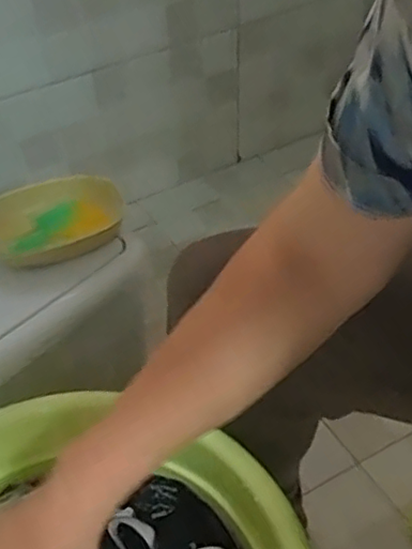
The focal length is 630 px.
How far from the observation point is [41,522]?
0.384 meters

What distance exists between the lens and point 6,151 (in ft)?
3.591

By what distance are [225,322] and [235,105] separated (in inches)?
38.49

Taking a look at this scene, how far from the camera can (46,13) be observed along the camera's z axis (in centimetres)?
101.8

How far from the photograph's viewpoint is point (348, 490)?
2.685 feet

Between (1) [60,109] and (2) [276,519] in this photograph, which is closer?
(2) [276,519]

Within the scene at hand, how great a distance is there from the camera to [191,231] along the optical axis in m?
1.270

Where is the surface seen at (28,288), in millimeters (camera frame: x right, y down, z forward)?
(-175, 14, 610)

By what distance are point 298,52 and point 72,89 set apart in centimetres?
48.8

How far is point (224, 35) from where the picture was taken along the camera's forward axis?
3.969 feet

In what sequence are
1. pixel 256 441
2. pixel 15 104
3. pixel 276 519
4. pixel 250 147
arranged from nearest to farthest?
pixel 276 519, pixel 256 441, pixel 15 104, pixel 250 147

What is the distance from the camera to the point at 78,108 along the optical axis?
1.130 metres

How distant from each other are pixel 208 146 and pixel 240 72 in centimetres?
15.9

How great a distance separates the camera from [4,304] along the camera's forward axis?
1.966 feet

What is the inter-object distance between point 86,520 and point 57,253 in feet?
1.006

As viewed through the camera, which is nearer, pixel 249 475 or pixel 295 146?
pixel 249 475

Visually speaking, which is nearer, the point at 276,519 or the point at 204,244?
the point at 276,519

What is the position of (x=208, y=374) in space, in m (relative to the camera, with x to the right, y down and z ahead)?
(0.001, 0.063, 0.395)

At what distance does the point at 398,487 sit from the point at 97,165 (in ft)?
2.546

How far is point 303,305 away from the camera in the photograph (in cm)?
39.9

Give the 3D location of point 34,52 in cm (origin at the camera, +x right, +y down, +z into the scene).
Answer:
(-28.5, -36.8, 103.6)

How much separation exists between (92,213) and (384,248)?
359mm

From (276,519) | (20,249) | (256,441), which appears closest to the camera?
(276,519)
